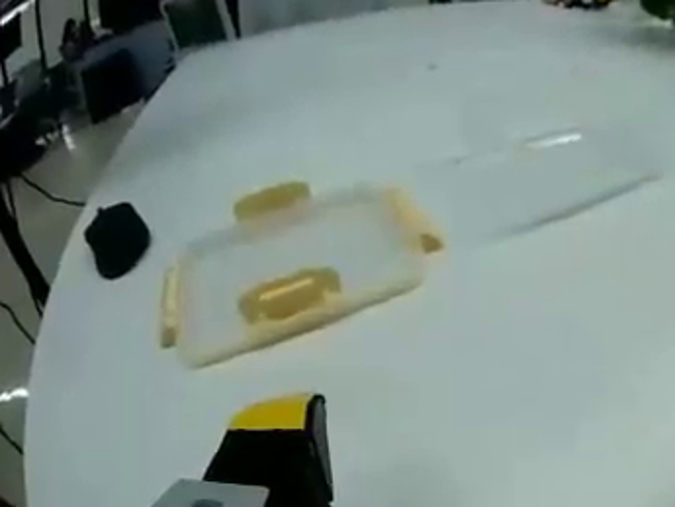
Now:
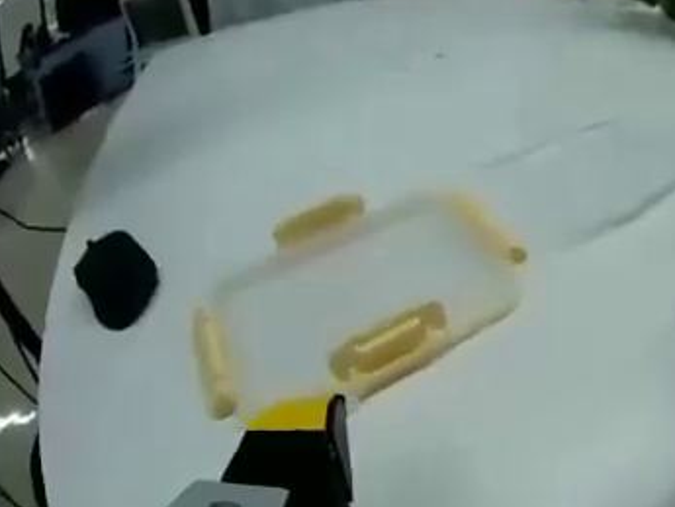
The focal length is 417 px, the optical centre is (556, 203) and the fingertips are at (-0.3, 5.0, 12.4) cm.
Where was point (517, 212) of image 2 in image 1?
[444, 208]
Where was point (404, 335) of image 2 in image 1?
[299, 291]
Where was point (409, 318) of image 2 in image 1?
[304, 277]
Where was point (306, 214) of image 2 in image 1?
[260, 194]
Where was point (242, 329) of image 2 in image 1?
[197, 281]
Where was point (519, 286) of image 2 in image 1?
[425, 270]
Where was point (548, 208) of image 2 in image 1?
[480, 205]
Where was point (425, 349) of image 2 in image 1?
[325, 308]
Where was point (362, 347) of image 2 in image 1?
[264, 295]
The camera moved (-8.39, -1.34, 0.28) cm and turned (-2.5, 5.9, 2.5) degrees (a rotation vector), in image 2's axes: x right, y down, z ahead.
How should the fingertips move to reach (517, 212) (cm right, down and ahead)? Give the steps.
Match in image 1: (444, 208)
Lens distortion: small
With the camera's turn undone = (444, 208) rotated by (2.5, -5.9, -2.5) degrees = (396, 196)
Shift in x = 396 − 517 = -121 px
Pixels from centre = 396 − 556 = -160 px
Depth = (focal length × move right − pixels from centre × move ahead) / shift = (417 × (-8.39) − (-160) × 0.28) / (-121) = (-3498.63 − (-44.8)) / (-121) = -3453.83 / (-121) = 28.5 cm
Right of the camera = (x − centre x) × depth / focal length = (517 − 556) × 28.5 / 417 = -2.7 cm
Down from the camera = (y − centre y) × depth / focal length = (212 − 203) × 28.5 / 417 = 0.6 cm
From the fingertips = (right, down, depth) − fingertips = (-2.7, 0.6, 28.5) − (-0.3, 5.0, 12.4) = (-2.4, -4.4, 16.1) cm
Between the fingers? no
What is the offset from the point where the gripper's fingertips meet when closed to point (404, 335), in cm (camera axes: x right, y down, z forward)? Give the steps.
Match in image 1: (299, 291)
Lens distortion: too large to triangulate
Depth by eye ≈ 16.8 cm
Right of the camera ≈ -6.7 cm
Down from the camera ≈ 5.8 cm
From the fingertips = (right, down, depth) − fingertips = (-6.7, 5.8, 16.8) − (-0.3, 5.0, 12.4) = (-6.4, 0.8, 4.4) cm
Between the fingers? no
